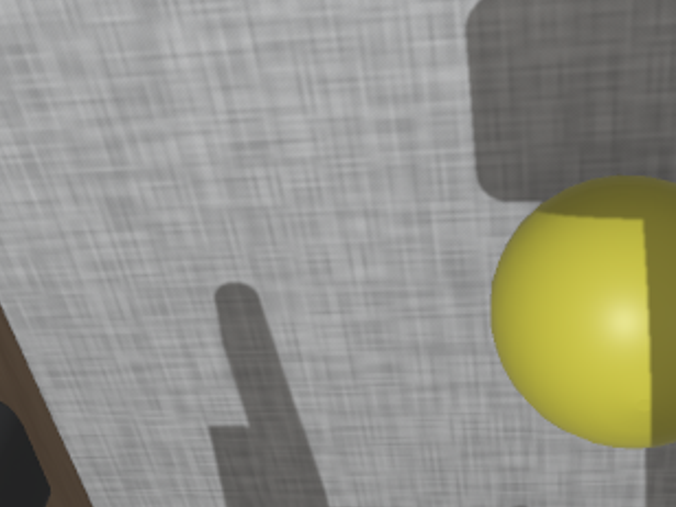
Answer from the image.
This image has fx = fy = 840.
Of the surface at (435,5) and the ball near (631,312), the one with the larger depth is the surface at (435,5).
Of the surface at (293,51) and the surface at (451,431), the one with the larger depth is the surface at (451,431).
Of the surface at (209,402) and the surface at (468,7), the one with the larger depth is the surface at (209,402).
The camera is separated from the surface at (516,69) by 18 centimeters.
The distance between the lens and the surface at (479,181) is 19 centimeters.
